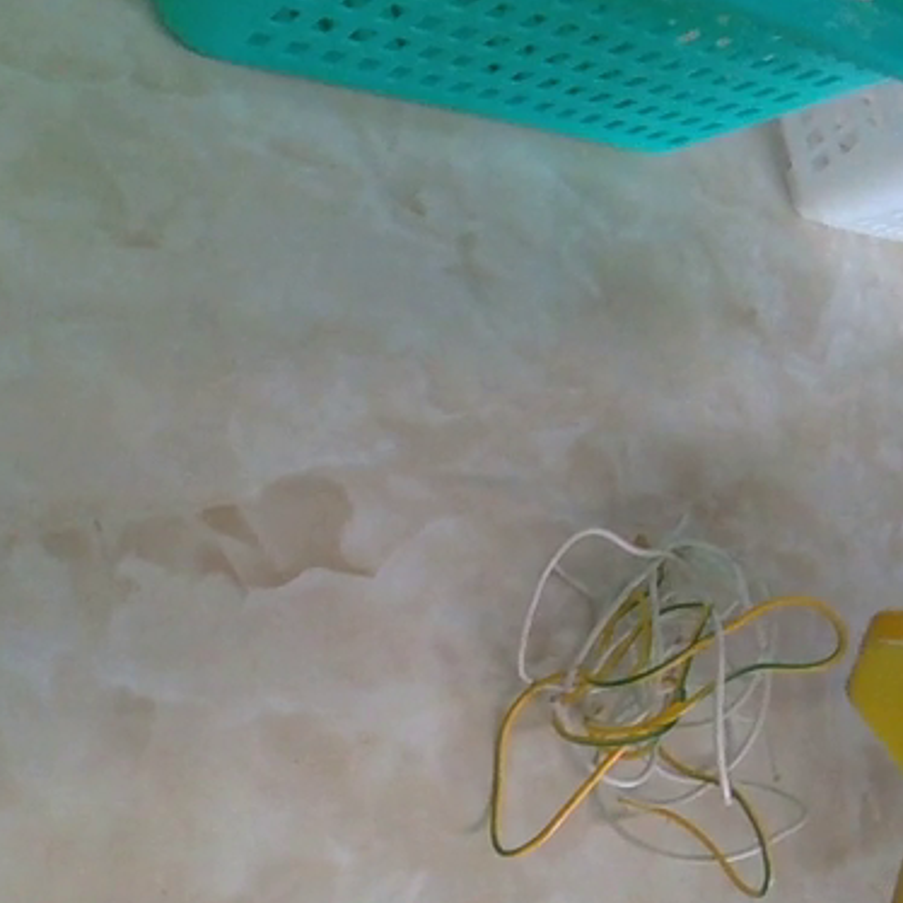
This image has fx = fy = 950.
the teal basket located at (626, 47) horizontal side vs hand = right
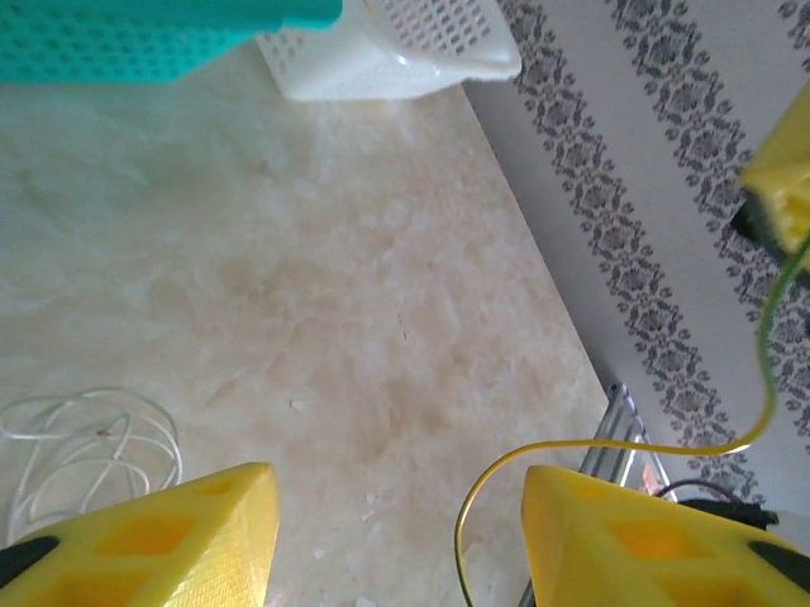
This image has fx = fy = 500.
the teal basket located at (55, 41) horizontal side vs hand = left
